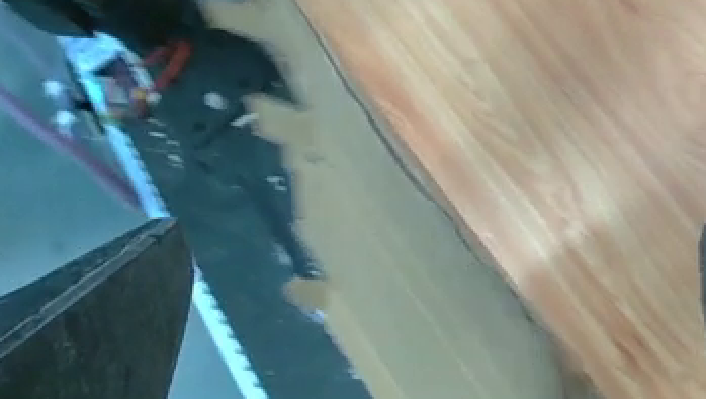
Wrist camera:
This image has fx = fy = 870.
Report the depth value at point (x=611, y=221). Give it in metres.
0.423
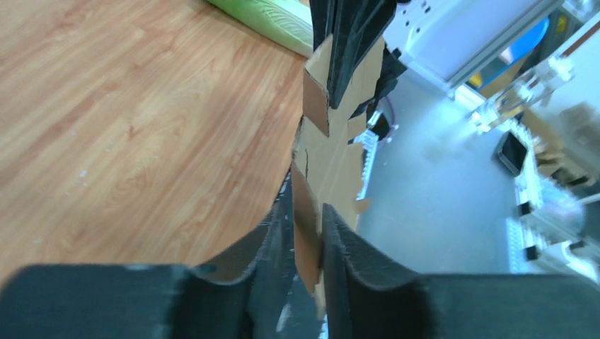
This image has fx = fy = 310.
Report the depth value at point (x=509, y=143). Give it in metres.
0.773
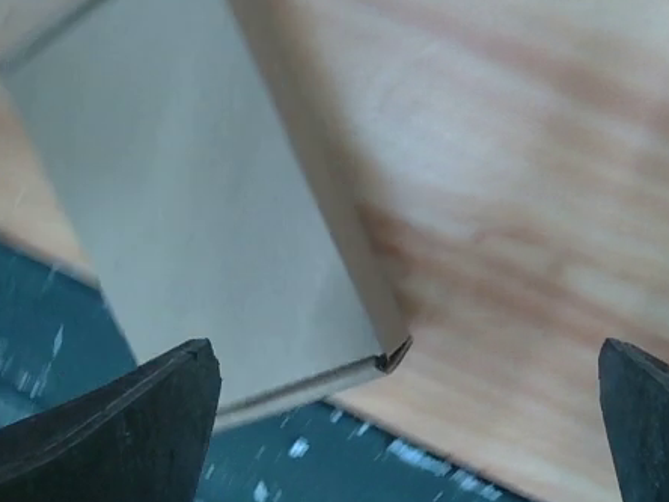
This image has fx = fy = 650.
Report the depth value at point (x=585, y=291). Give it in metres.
0.183
